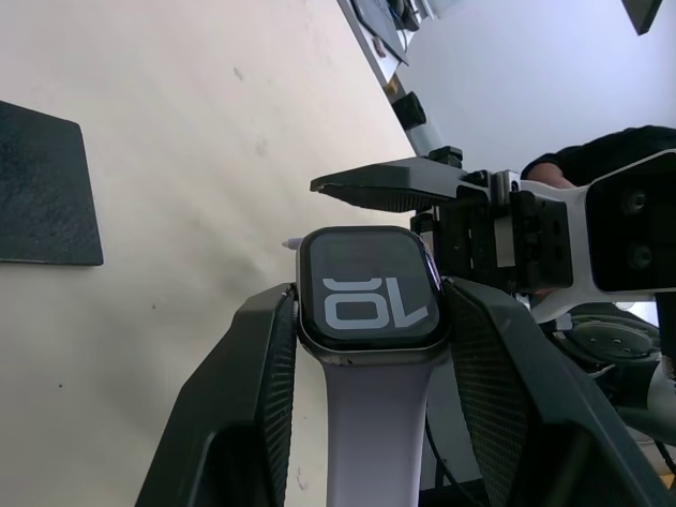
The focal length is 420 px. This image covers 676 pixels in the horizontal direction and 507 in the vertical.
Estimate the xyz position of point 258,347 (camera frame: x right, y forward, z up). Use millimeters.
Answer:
(-14, 73, -16)

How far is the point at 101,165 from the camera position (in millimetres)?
170

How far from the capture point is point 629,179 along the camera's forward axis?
0.139 m

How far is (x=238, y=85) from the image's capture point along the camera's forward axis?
0.934 ft

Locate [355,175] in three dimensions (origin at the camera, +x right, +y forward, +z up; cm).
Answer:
(0.5, 13.3, 2.5)

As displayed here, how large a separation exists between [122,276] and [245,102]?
16.8 centimetres

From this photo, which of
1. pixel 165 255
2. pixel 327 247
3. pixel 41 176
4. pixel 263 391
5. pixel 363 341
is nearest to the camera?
pixel 263 391

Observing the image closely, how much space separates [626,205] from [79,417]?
19.1 cm

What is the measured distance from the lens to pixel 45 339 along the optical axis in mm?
130

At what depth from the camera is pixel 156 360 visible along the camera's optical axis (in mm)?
159

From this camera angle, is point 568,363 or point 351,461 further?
point 351,461

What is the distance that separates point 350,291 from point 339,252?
0.014 metres

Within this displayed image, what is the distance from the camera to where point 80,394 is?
132mm

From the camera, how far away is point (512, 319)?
0.073 meters

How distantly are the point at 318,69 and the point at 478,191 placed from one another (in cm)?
33.7

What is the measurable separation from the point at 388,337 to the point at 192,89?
0.689 ft

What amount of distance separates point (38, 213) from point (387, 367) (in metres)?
0.126

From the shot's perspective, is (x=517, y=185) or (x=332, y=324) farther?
(x=517, y=185)

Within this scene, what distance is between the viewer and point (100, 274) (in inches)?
6.02

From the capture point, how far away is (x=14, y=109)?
0.469 ft

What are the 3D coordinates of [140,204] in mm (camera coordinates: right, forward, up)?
(-85, 179, 21)

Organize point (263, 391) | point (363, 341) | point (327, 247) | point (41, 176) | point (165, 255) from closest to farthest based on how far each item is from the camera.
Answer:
point (263, 391)
point (363, 341)
point (327, 247)
point (41, 176)
point (165, 255)

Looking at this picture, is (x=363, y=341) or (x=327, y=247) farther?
(x=327, y=247)
